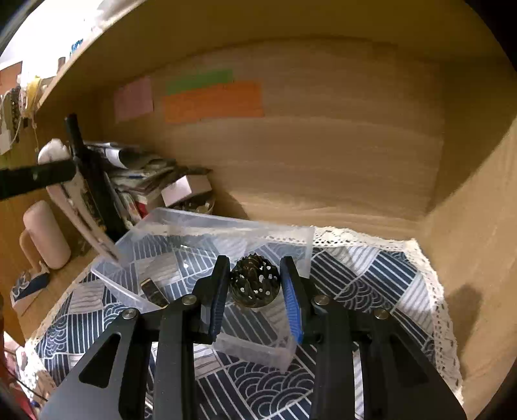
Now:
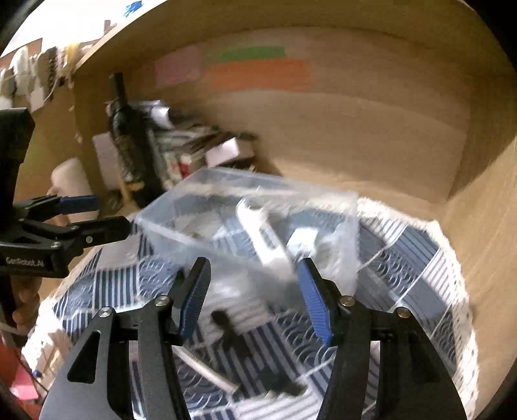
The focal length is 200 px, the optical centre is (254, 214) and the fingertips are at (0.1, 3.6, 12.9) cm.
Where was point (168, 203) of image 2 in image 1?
[129, 245]
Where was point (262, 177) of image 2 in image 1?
[214, 217]
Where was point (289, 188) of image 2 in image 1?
[246, 224]
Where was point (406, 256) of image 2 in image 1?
[380, 284]
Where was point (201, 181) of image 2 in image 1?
[158, 221]
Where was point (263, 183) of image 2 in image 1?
[218, 222]
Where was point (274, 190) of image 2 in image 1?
[230, 228]
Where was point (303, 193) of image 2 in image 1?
[261, 228]
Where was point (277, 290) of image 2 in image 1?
[229, 340]
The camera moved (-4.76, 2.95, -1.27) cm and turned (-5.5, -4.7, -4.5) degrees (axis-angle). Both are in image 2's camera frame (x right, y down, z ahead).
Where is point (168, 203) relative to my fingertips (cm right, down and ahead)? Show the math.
In image 1: (129, 245)
Lens distortion: too large to triangulate
Depth by eye ≈ 27.3 cm
Right of the camera ≈ -12.4 cm
Down from the camera ≈ -1.6 cm
Offset = (right, down, depth) − fingertips = (-12.4, -1.6, 27.3) − (0.1, 3.6, 12.9) = (-12.5, -5.2, 14.4) cm
Between the fingers? no
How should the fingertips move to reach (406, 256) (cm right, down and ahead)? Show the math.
In image 1: (380, 284)
Lens distortion: too large to triangulate
Depth by eye ≈ 23.8 cm
Right of the camera ≈ 23.7 cm
Down from the camera ≈ 6.5 cm
Offset = (right, down, depth) − fingertips = (23.7, 6.5, 23.8) − (0.1, 3.6, 12.9) = (23.6, 2.9, 10.9) cm
Between the fingers? no
